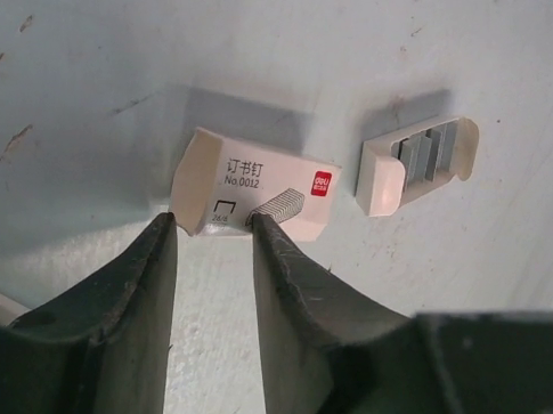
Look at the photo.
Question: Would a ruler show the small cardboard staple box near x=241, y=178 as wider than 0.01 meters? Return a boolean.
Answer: True

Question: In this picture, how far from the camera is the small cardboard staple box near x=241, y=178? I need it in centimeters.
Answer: 14.6 centimeters

